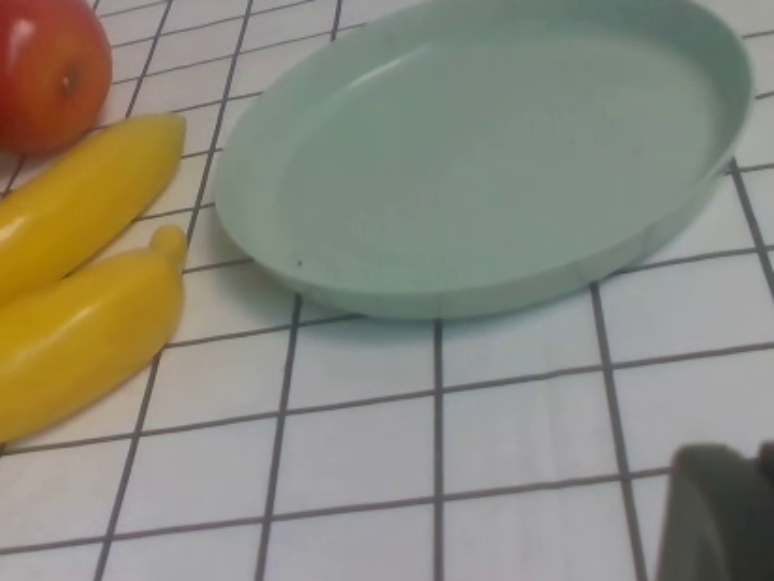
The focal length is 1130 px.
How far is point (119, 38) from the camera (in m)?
0.58
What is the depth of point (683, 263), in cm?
34.0
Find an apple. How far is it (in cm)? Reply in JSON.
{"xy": [14, 45], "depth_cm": 45.7}
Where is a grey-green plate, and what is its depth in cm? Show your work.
Position in the image: (493, 147)
Opposite edges: (226, 225), (750, 76)
Size in the image = √((750 − 226)² + (225 − 76)²) = 545 px
Physical size ≈ 18.2 cm
Depth = focal length × physical size ÷ size in the image = 1130 × 18.2 ÷ 545 = 37.7 cm
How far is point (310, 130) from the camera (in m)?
0.45
